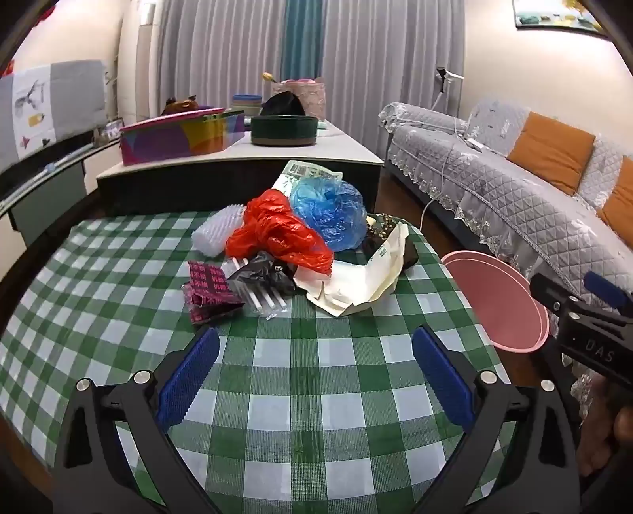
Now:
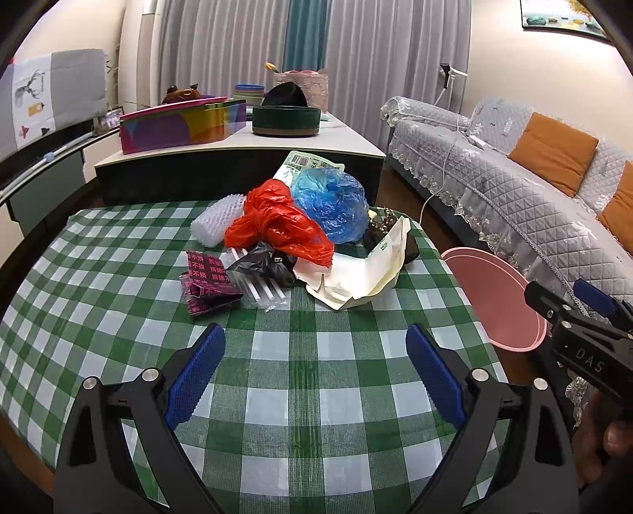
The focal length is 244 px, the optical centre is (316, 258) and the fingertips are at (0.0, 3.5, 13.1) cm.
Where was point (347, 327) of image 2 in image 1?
[348, 334]
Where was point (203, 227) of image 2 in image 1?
[204, 238]
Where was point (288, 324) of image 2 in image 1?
[289, 331]
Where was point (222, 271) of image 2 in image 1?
[223, 281]
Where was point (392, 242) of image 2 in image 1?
[390, 249]
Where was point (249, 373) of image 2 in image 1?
[251, 380]
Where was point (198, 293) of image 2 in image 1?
[200, 302]
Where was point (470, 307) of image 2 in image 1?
[471, 309]
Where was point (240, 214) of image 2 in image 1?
[240, 224]
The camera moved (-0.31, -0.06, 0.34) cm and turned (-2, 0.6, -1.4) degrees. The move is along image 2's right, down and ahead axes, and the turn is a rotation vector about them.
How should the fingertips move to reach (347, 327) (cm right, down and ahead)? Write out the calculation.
Match in image 1: (348, 334)
Lens distortion: small
Without the rotation = (348, 334) rotated by (2, -0.6, 1.4) degrees = (343, 325)
Disparity in x = 343 - 347 = -4 px, too small to triangulate
Depth by eye ≈ 22.5 cm
Right of the camera ≈ 3.0 cm
Down from the camera ≈ 6.7 cm
From the fingertips = (right, down, depth) - fingertips = (3.0, 6.7, 22.5) - (0.0, 3.5, 13.1) = (3.0, 3.2, 9.4) cm
Between the fingers? no
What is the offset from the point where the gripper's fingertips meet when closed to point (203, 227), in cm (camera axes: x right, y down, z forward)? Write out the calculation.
Match in image 1: (204, 238)
Lens distortion: small
Without the rotation = (204, 238) rotated by (2, -0.6, 1.4) degrees = (201, 226)
Disparity in x = 201 - 203 = -2 px, too small to triangulate
Depth by eye ≈ 27.8 cm
Right of the camera ≈ -14.0 cm
Down from the camera ≈ -3.7 cm
From the fingertips = (right, down, depth) - fingertips = (-14.0, -3.7, 27.8) - (0.0, 3.5, 13.1) = (-14.0, -7.2, 14.7) cm
Between the fingers? no
